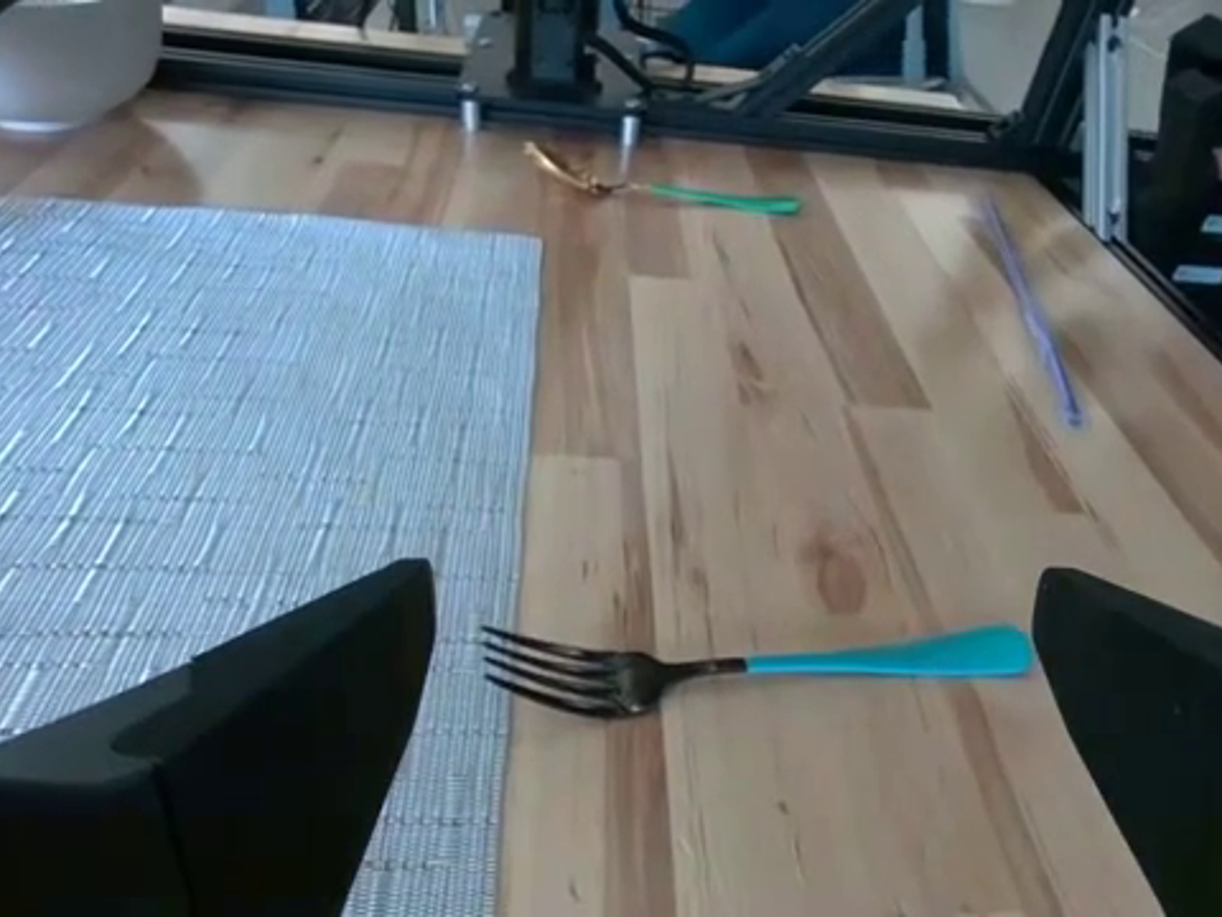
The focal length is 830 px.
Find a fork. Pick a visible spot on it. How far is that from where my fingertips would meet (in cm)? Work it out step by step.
Where the fingertips would meet: at (755, 611), depth: about 11.0 cm
Fork: at (589, 683), depth: about 23.9 cm
Forward = object depth - fingertip depth = 23.9 - 11.0 = 12.9 cm
Right of the fingertips: about -3.6 cm
Down from the fingertips: about 4.4 cm
Total distance = sqrt(forward^2 + right^2 + down^2) = sqrt(12.9^2 + (-3.6)^2 + 4.4^2) = 14.1 cm
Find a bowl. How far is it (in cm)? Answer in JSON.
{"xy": [70, 62], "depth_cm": 43.7}
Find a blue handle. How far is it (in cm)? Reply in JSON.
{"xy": [973, 653], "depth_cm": 26.6}
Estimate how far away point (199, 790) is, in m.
0.061
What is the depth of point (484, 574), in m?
0.266
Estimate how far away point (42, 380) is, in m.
0.305
